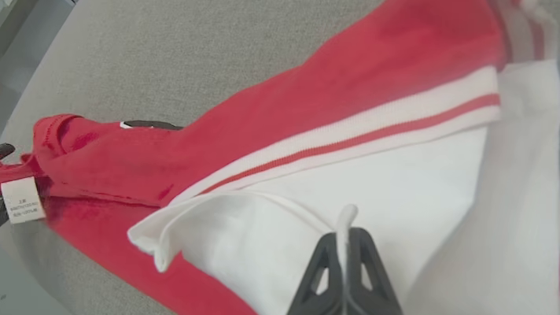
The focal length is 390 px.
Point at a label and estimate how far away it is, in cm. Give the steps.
Location: (23, 200)
Opposite edges: (16, 180), (28, 220)
Span in pixels = sqrt((28 - 16)^2 + (220 - 180)^2) = 42 px
Physical span: about 3.1 cm
Depth = focal length * physical span / span in pixels = 390 * 3.1 / 42 = 28.8 cm
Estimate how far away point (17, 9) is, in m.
1.795
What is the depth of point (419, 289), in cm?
13.1
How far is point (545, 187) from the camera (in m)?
0.130
